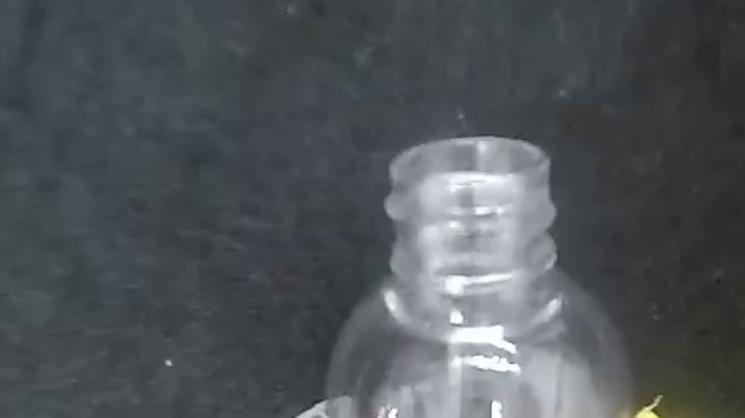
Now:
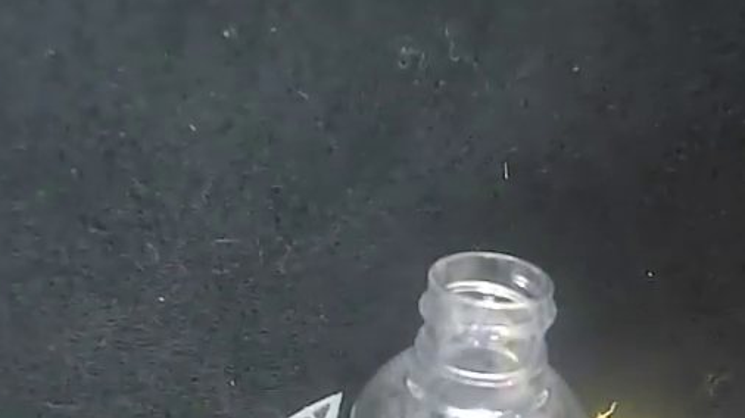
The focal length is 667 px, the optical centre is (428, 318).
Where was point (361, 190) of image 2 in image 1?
out of view
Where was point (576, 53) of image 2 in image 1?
out of view
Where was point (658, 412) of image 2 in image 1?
out of view
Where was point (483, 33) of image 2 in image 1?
out of view
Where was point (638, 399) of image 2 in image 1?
out of view
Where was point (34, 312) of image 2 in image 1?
out of view
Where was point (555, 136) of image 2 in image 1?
out of view
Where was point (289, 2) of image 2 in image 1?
out of view
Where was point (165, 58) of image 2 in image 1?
out of view
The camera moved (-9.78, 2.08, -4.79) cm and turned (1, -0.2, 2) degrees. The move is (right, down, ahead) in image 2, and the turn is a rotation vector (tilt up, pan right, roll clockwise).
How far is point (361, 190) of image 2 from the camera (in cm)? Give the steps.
In image 1: out of view, so can't triangulate
Depth ≈ 14.9 cm
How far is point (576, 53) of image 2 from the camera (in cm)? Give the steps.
In image 1: out of view, so can't triangulate
Depth ≈ 13.7 cm
